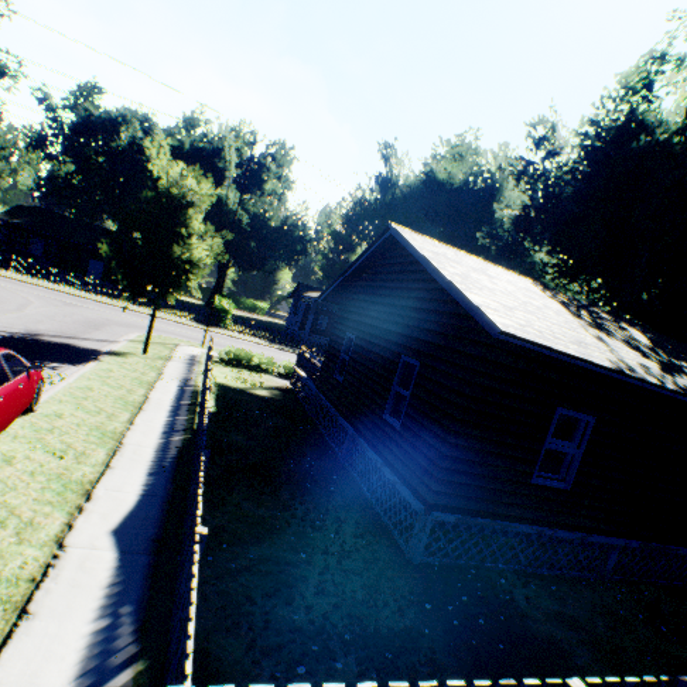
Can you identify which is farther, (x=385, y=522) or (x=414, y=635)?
(x=385, y=522)

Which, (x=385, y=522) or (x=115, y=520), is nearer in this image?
(x=115, y=520)

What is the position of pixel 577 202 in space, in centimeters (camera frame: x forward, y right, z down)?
(2923, 1539, -909)

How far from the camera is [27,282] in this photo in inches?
1293

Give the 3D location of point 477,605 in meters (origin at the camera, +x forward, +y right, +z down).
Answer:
(7.10, 2.27, 4.43)

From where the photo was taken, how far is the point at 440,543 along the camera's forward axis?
8220 mm

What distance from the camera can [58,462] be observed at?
822cm

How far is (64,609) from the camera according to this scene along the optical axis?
4920 millimetres

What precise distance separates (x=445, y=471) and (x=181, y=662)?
5.49 m

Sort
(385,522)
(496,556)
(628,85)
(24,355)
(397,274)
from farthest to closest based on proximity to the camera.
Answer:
1. (628,85)
2. (24,355)
3. (397,274)
4. (385,522)
5. (496,556)

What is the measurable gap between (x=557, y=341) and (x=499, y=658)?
4858 millimetres

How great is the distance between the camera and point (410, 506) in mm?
8716

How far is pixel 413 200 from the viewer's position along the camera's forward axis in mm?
78222

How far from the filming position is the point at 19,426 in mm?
9328

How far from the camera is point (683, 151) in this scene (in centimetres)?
2482

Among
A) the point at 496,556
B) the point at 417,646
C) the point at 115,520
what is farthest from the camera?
the point at 496,556

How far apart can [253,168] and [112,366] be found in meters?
52.4

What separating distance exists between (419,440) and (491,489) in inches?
66.2

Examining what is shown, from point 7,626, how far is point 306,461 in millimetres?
7931

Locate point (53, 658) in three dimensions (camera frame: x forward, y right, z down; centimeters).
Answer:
(430, -274, 300)

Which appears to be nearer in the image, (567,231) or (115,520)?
(115,520)

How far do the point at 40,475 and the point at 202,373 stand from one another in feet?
38.5

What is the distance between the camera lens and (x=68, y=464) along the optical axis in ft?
27.1
